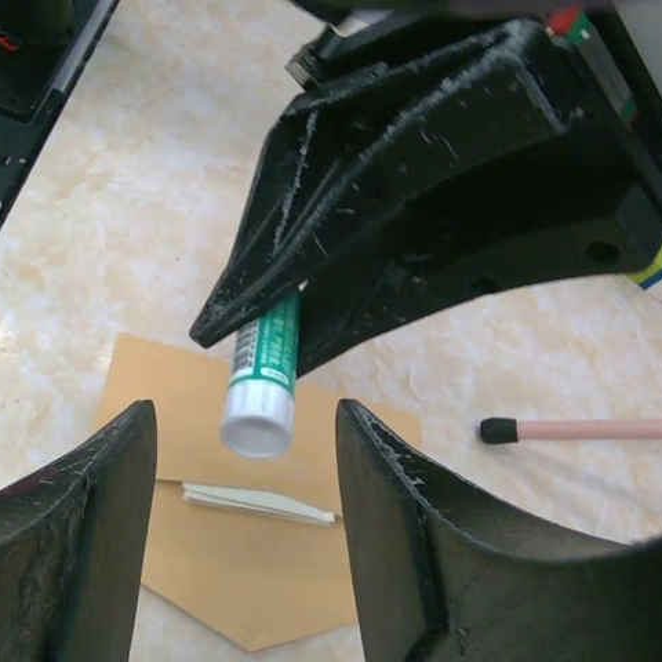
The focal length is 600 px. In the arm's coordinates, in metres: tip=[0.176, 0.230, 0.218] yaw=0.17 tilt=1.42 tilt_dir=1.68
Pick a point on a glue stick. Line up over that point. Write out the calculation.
Glue stick: at (259, 399)
Where the gripper would land: (238, 425)
Offset right in the picture ≈ 0.004 m
Offset up in the picture ≈ 0.006 m
Picture right, in the arm's axes = (cos(yaw), sin(yaw)) = (cos(0.17), sin(0.17)) = (0.986, 0.169)
Picture up, in the arm's axes = (-sin(yaw), cos(yaw)) = (-0.169, 0.986)
Move = offset right × picture right + offset up × picture up = 0.004 × (0.986, 0.169) + 0.006 × (-0.169, 0.986) = (0.003, 0.007) m
Target = tip + move = (0.176, 0.230) + (0.003, 0.007) = (0.179, 0.237) m
Distance to move = √(0.003² + 0.007²) = 0.008 m
Lined up to begin with (within 0.02 m)? 0.008 < 0.02, so yes
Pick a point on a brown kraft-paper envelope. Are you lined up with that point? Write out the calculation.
Brown kraft-paper envelope: at (247, 568)
Where the gripper would land: (238, 425)
Offset right in the picture ≈ 0.078 m
Offset up in the picture ≈ 0.002 m
Picture right, in the arm's axes = (cos(yaw), sin(yaw)) = (cos(0.17), sin(0.17)) = (0.986, 0.169)
Picture up, in the arm's axes = (-sin(yaw), cos(yaw)) = (-0.169, 0.986)
Move = offset right × picture right + offset up × picture up = 0.078 × (0.986, 0.169) + 0.002 × (-0.169, 0.986) = (0.077, 0.015) m
Target = tip + move = (0.176, 0.230) + (0.077, 0.015) = (0.253, 0.245) m
Distance to move = √(0.077² + 0.015²) = 0.078 m
Lined up (within 0.02 m)? 0.078 ≥ 0.02, so no
